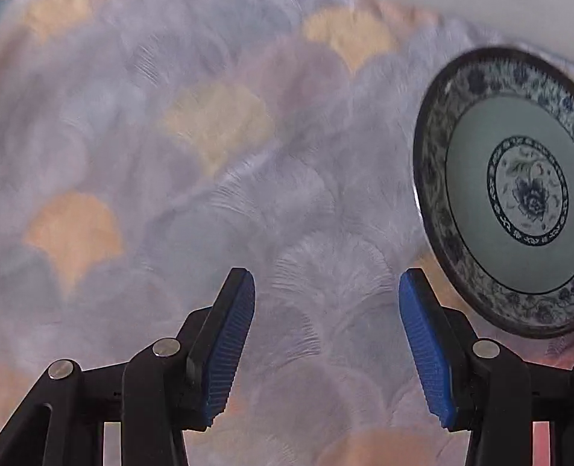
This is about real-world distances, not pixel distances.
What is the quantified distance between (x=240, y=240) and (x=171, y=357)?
87 millimetres

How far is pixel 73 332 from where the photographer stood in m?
0.147

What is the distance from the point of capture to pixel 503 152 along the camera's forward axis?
17.5 cm

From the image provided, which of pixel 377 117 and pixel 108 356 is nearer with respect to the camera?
pixel 108 356

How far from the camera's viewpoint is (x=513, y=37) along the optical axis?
192 millimetres

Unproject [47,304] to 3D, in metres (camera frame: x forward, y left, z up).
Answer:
(0.147, 0.113, -0.037)

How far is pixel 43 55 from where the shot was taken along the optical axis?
0.162 m

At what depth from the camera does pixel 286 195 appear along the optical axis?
0.164m

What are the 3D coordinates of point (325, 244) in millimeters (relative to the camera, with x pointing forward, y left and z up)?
(162, -17, -5)

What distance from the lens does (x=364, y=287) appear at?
0.161 m

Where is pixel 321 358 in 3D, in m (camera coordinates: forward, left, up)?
(0.155, -0.014, -0.055)

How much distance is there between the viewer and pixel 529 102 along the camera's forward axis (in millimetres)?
181

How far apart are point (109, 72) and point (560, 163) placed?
265 millimetres

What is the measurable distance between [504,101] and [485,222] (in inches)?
2.99

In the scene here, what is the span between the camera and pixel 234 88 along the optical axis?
6.63 inches

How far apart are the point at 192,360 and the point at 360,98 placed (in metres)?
0.147

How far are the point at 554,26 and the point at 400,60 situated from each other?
0.173 meters

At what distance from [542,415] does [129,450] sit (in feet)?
0.274

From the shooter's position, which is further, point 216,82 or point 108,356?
point 216,82

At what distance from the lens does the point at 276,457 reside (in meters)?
0.146
